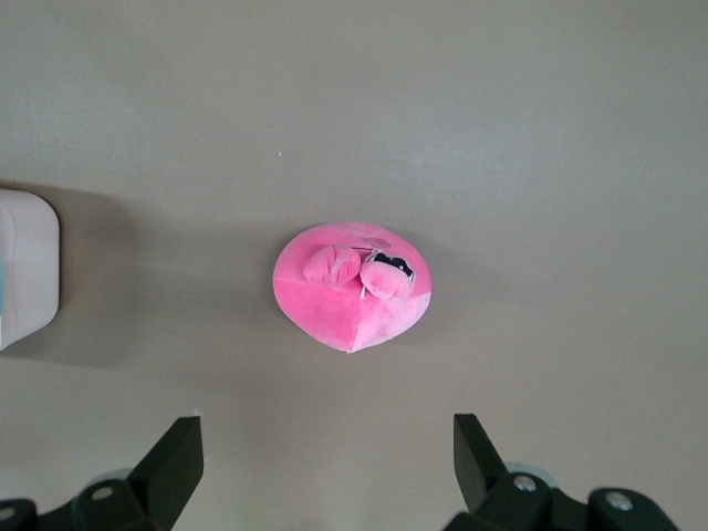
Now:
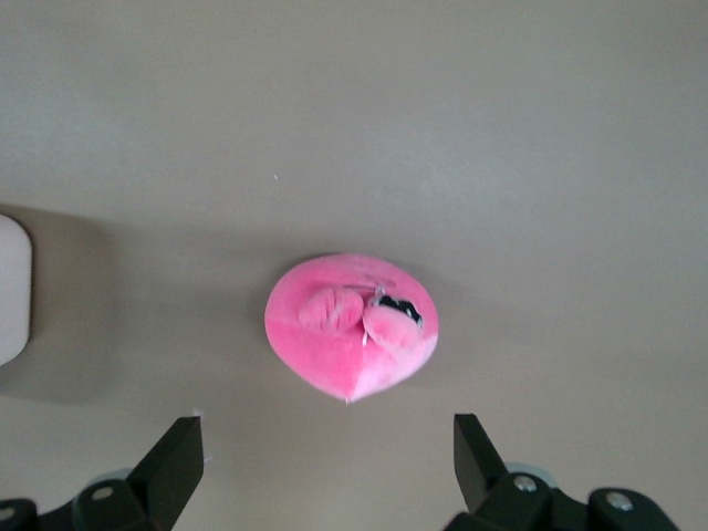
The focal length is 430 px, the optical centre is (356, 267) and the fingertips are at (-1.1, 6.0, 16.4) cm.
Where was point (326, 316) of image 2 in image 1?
[327, 270]
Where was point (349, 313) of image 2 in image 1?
[347, 267]
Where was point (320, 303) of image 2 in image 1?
[321, 258]
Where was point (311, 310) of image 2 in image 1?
[314, 265]
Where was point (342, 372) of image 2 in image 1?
[343, 324]
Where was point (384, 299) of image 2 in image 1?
[379, 256]
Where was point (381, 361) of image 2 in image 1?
[377, 312]
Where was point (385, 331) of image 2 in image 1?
[380, 282]
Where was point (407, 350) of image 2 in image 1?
[401, 301]
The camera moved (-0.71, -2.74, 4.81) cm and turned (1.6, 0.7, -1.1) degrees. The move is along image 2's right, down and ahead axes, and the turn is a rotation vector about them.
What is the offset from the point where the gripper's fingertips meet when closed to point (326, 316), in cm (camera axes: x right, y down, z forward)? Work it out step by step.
Match in image 1: (327, 270)
Lens distortion: small
Without the rotation = (327, 270) rotated by (-1.6, -0.7, 1.1) degrees = (322, 281)
Parallax in y = 281 − 316 = -35 px
Pixels from centre = 281 − 267 = 14 px
Depth = (focal length × move down − pixels from centre × move ahead) / parallax = (430 × (-2.74) − 14 × 4.81) / (-35) = (-1178.2 − 67.34) / (-35) = -1245.54 / (-35) = 35.6 cm
Right of the camera = (x − centre x) × depth / focal length = (326 − 356) × 35.6 / 430 = -2.5 cm
Down from the camera = (y − centre y) × depth / focal length = (316 − 267) × 35.6 / 430 = 4.1 cm
From the fingertips = (right, down, depth) − fingertips = (-2.5, 4.1, 35.6) − (-1.1, 6.0, 16.4) = (-1.4, -1.9, 19.2) cm
Between the fingers? no
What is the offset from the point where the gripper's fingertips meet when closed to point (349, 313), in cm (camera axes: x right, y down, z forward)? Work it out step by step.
Match in image 1: (347, 267)
Lens distortion: small
Without the rotation = (347, 267) rotated by (-1.6, -0.7, 1.1) degrees = (342, 279)
Parallax in y = 279 − 313 = -34 px
Pixels from centre = 279 − 267 = 12 px
Depth = (focal length × move down − pixels from centre × move ahead) / parallax = (430 × (-2.74) − 12 × 4.81) / (-34) = (-1178.2 − 57.72) / (-34) = -1235.92 / (-34) = 36.4 cm
Right of the camera = (x − centre x) × depth / focal length = (349 − 356) × 36.4 / 430 = -0.6 cm
Down from the camera = (y − centre y) × depth / focal length = (313 − 267) × 36.4 / 430 = 3.9 cm
From the fingertips = (right, down, depth) − fingertips = (-0.6, 3.9, 36.4) − (-1.1, 6.0, 16.4) = (0.5, -2.1, 20.0) cm
Between the fingers? no
